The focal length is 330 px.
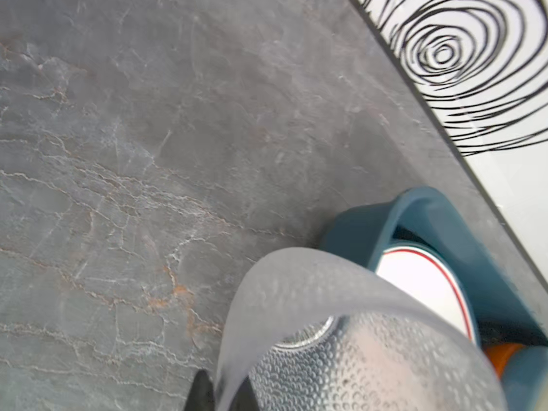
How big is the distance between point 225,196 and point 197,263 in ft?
0.154

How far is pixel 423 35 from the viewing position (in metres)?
0.373

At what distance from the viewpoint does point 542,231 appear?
53.4 cm

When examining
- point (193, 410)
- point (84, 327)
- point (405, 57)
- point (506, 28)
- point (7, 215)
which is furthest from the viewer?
point (405, 57)

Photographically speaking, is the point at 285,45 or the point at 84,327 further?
the point at 285,45

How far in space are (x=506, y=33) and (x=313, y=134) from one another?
22.2 cm

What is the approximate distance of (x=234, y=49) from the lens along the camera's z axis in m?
0.237

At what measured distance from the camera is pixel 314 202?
27.8 centimetres

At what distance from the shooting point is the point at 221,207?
0.225 meters

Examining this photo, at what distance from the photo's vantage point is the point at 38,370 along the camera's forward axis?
0.509 feet

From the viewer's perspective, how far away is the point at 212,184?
221 millimetres

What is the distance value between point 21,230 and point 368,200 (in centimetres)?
27.4

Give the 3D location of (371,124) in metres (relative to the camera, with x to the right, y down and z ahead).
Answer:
(0.089, -0.072, 0.329)

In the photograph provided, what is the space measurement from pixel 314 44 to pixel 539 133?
0.295 m

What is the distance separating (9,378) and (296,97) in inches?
9.99

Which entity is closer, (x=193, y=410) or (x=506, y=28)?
(x=193, y=410)

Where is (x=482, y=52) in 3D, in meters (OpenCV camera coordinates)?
(0.208, -0.147, 0.370)

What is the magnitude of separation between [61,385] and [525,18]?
1.490ft

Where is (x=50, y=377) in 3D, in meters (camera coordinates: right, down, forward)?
(-0.118, 0.085, 0.158)

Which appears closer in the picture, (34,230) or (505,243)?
(34,230)

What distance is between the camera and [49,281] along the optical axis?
0.521ft

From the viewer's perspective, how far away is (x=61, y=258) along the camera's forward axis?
16.3 cm

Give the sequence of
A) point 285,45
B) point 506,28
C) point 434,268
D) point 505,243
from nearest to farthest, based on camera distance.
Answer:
point 285,45 < point 434,268 < point 506,28 < point 505,243
